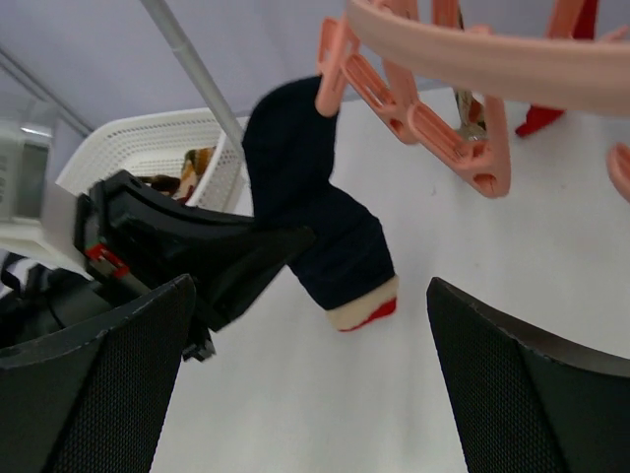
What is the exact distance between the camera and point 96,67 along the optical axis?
2.470 feet

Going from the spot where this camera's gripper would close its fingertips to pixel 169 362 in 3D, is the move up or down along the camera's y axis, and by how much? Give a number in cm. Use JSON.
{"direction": "down", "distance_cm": 2.3}

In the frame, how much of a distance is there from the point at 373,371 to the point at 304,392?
3.32 inches

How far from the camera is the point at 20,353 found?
7.5 centimetres

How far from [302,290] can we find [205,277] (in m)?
0.299

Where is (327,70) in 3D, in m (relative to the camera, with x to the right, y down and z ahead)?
(0.006, -0.086, 0.200)

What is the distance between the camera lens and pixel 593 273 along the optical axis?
15.88 inches

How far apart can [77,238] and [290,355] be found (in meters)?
0.340

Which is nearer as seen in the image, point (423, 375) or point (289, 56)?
point (423, 375)

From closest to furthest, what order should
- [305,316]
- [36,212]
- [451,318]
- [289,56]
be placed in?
[451,318] < [36,212] < [305,316] < [289,56]

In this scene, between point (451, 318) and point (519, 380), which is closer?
point (519, 380)

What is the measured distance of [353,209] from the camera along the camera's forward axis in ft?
0.865

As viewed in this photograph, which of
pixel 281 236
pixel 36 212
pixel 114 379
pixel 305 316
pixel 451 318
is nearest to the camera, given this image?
pixel 114 379

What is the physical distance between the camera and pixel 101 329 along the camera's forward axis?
9.0cm

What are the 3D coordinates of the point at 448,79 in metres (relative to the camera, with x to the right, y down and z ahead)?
(0.042, -0.050, 0.122)

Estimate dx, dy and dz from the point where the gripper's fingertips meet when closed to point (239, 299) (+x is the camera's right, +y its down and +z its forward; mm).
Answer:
(-45, 21, 90)

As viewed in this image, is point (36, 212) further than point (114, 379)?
Yes

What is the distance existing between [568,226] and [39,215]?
0.488m

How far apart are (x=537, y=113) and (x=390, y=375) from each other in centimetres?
38.8

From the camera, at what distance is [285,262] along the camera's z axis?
0.823 feet

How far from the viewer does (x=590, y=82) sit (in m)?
0.095

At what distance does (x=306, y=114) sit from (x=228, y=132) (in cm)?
35.3

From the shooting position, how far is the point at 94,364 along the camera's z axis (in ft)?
0.272

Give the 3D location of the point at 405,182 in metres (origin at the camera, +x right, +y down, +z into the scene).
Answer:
(0.124, -0.075, 0.541)

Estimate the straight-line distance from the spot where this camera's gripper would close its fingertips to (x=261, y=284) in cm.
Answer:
10.2

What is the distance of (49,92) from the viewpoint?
83.9cm

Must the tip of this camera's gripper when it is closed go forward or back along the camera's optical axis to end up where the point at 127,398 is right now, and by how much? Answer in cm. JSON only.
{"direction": "back", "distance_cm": 5.2}
